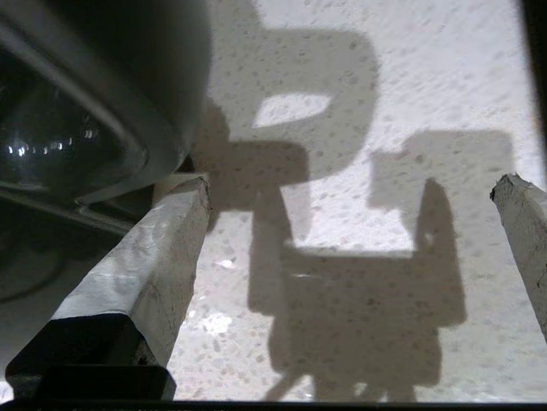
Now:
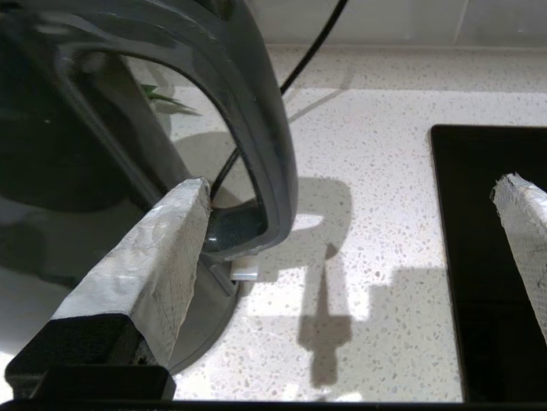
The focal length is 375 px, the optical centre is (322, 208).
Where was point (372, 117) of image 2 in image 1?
out of view
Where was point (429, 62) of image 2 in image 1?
out of view
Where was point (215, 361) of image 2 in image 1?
hidden
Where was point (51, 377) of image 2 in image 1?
on the gripper
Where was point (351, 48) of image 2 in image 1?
out of view
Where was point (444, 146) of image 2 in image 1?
out of view
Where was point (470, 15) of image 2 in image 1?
out of view
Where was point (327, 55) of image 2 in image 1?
out of view
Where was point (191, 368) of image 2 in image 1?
hidden
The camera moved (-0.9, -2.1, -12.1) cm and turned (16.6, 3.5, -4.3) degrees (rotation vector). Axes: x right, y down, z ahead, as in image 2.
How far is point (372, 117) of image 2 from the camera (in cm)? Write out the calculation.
Match in image 1: out of view, so can't triangulate
Depth: about 37.7 cm
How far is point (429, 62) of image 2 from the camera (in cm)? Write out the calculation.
Match in image 1: out of view, so can't triangulate
Depth: about 37.7 cm
